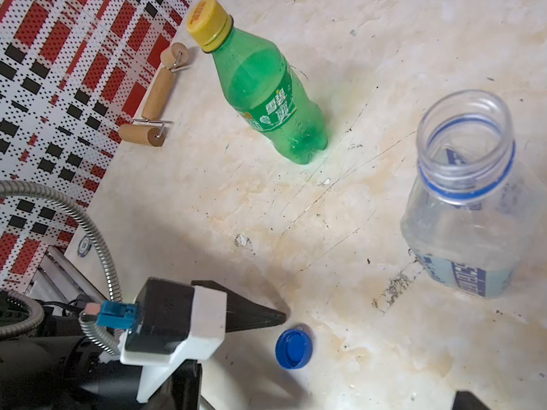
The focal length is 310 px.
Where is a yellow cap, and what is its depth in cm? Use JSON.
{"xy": [209, 24], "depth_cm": 21.9}
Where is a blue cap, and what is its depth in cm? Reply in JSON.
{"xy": [294, 341], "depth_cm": 28.3}
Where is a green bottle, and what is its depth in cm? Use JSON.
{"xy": [264, 92], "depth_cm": 25.8}
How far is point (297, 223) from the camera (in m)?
0.33
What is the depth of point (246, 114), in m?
0.27
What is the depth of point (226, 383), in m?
0.31
